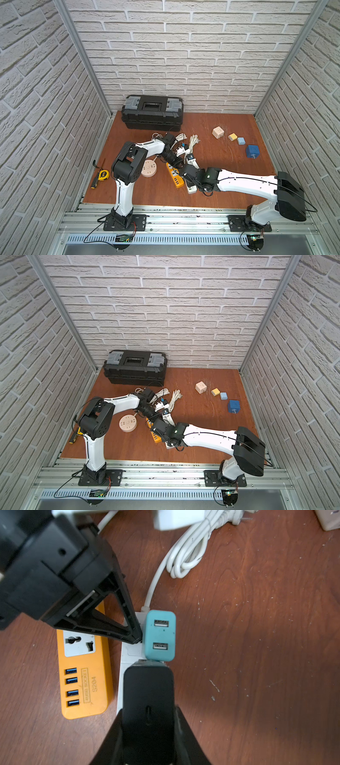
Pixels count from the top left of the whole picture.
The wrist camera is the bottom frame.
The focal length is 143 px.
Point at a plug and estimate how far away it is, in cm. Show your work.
Location: (160, 636)
Edges: (143, 635), (175, 636)
Size in the image = sqrt((175 - 143)**2 + (636 - 635)**2) = 32 px
Real size ~ 2.6 cm
Depth = focal length * real size / size in the image = 143 * 2.6 / 32 = 11.6 cm
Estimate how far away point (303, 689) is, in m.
0.198
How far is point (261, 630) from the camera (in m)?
0.205
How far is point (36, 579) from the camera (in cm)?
7.1
